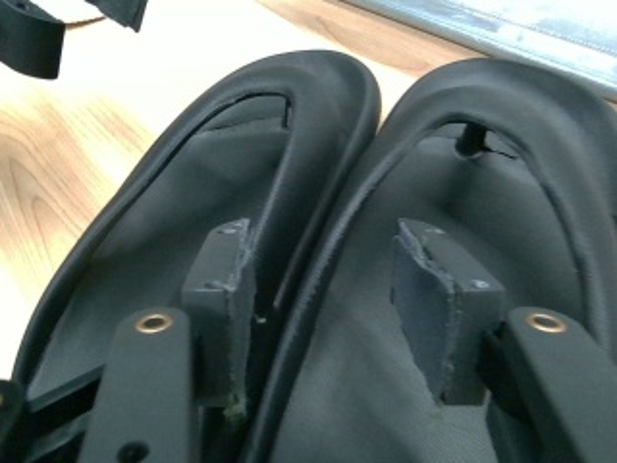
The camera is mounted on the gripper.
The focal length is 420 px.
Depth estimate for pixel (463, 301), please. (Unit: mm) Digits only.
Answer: 72
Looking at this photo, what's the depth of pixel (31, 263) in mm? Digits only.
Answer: 223
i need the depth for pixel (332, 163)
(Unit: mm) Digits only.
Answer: 156
